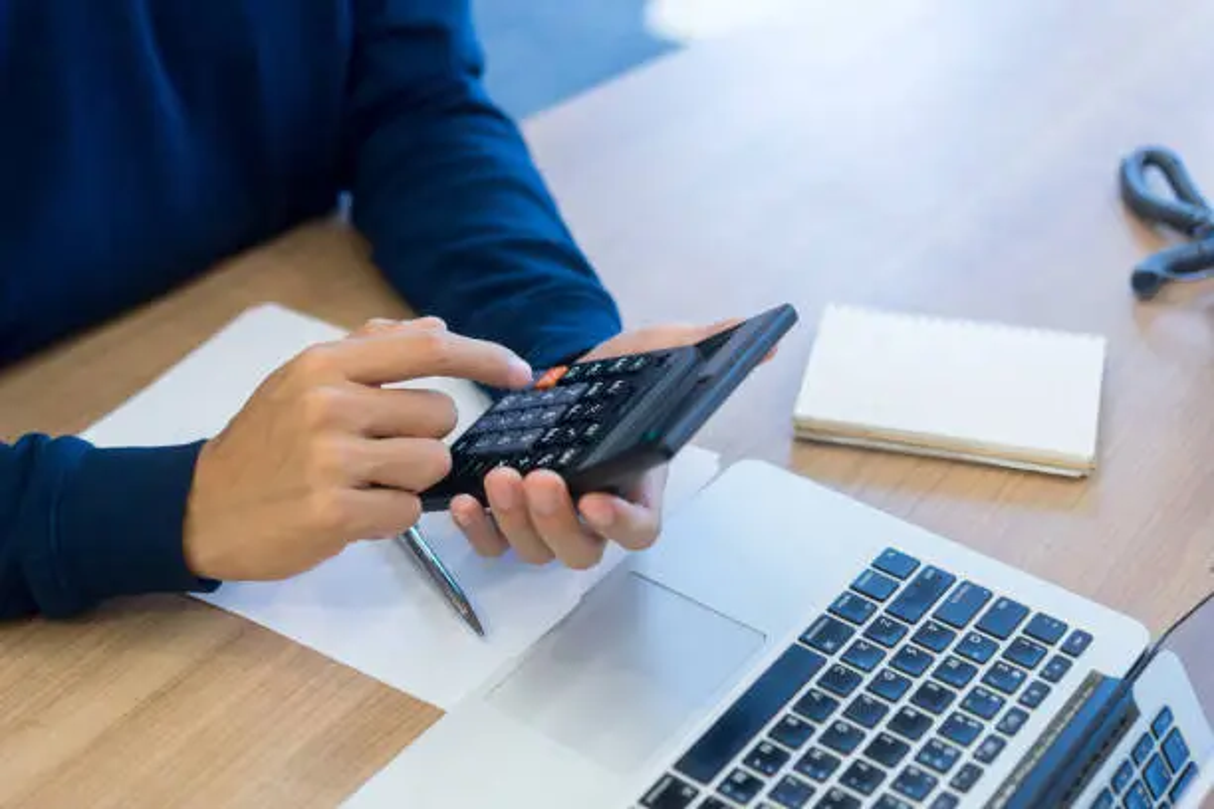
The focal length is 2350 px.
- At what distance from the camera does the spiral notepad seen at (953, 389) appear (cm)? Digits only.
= 120.3
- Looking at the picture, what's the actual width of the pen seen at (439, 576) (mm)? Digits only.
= 8
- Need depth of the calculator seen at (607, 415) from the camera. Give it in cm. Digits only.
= 102.3
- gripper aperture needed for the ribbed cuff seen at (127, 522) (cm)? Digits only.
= 8.2
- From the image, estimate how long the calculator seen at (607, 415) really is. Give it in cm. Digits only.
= 18.0
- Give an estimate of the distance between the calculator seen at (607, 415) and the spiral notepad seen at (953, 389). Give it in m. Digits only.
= 0.253
